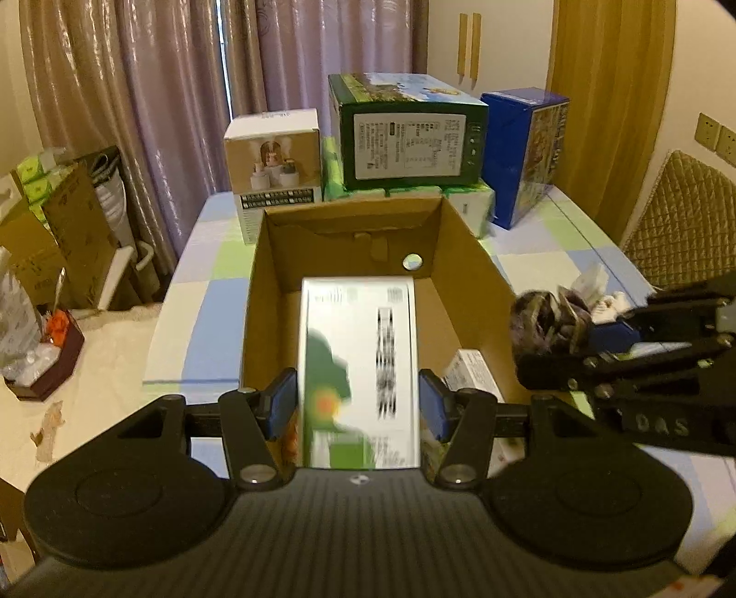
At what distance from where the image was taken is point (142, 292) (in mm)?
1271

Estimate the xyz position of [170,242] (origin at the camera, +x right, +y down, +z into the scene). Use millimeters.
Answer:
(-934, -243, 1513)

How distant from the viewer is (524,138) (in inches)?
17.59

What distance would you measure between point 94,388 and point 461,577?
878mm

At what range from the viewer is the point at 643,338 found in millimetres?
130

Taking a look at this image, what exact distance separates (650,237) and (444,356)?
0.889 m

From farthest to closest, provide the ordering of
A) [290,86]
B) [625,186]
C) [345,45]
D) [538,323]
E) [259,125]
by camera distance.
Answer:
[290,86] → [345,45] → [625,186] → [259,125] → [538,323]

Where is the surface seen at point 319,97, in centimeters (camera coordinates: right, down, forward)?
(-16.3, -79.3, 124.1)

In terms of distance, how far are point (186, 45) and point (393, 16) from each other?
834 millimetres

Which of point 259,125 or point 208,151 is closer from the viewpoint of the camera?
point 259,125

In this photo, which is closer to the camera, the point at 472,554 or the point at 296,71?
the point at 472,554

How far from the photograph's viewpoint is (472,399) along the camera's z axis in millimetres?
96

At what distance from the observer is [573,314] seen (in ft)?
0.460

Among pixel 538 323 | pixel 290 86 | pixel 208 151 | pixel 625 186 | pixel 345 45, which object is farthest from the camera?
pixel 208 151

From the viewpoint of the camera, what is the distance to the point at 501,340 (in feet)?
0.943

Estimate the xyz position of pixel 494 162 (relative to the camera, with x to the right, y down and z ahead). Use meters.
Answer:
(0.223, -0.214, 0.509)

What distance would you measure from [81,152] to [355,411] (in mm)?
1800

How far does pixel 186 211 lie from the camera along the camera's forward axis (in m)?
1.444

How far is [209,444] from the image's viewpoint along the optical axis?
0.957ft

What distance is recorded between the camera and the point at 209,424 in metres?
0.088

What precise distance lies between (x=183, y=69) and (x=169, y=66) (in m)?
0.068

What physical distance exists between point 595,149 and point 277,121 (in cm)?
79.1

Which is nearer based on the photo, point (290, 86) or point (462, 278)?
point (462, 278)
